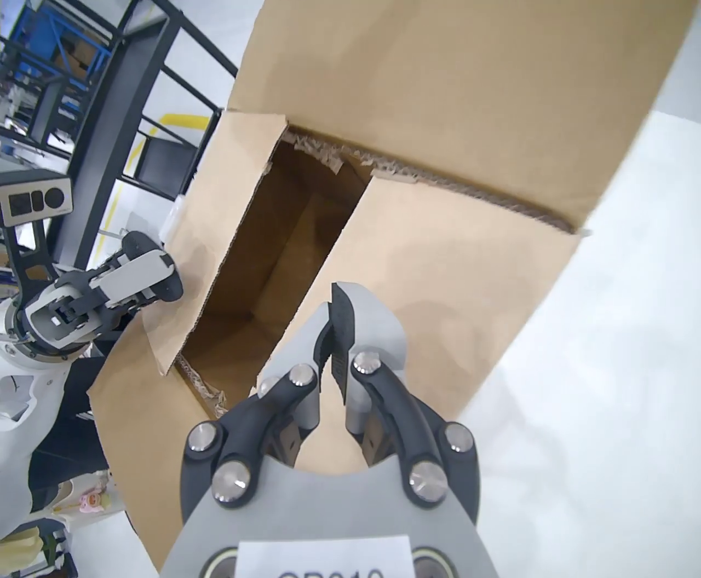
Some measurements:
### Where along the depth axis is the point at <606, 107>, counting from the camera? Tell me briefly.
Approximately 4.1 inches.

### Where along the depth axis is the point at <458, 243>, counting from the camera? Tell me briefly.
Approximately 5.4 inches.

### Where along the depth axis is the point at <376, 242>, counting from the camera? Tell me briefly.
Approximately 6.2 inches.

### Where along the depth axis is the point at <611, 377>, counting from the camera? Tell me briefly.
Approximately 8.4 inches.

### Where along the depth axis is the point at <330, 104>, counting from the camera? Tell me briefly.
Approximately 7.2 inches.

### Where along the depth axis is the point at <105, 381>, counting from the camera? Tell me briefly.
Approximately 10.9 inches.

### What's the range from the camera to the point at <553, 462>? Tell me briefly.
8.9 inches, roughly.

